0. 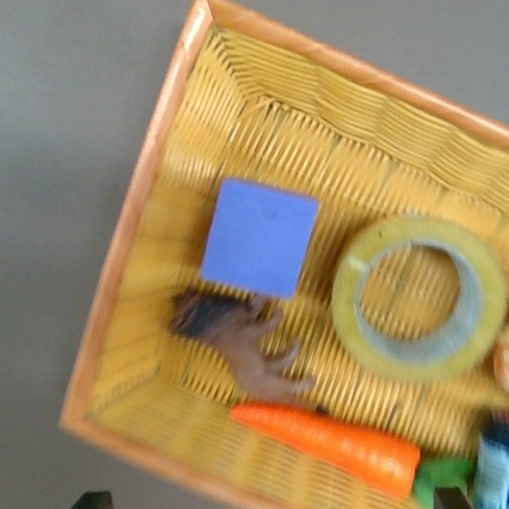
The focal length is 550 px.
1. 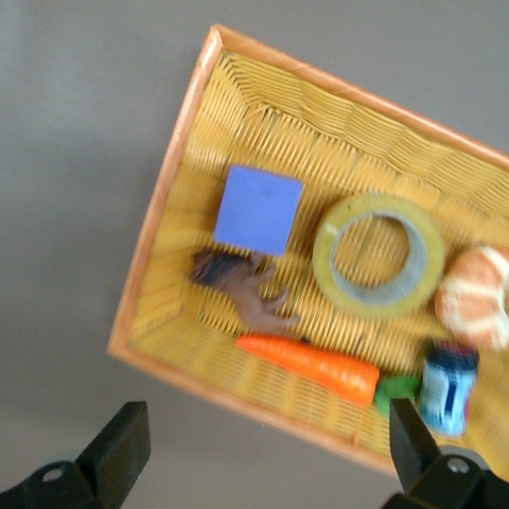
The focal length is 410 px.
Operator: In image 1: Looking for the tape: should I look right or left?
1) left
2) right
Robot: 2
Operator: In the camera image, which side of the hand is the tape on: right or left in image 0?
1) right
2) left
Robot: 1
